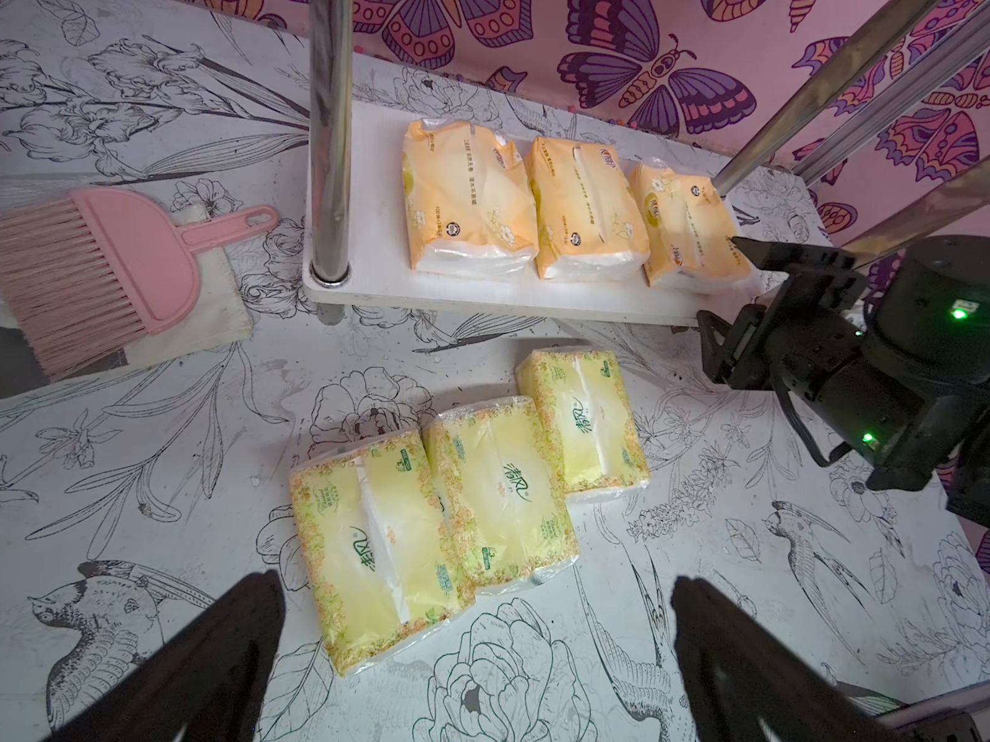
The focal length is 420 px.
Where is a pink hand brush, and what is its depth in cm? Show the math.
Position in the image: (91, 266)
Opposite edges: (106, 188), (171, 326)
Span in pixels = sqrt((171 - 106)**2 + (326 - 188)**2) = 153 px
Real span ~ 11.8 cm
Depth = focal length * real span / span in pixels = 420 * 11.8 / 153 = 32.4 cm
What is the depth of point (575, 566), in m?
0.359
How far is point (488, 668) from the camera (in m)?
0.309
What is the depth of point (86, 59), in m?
0.391
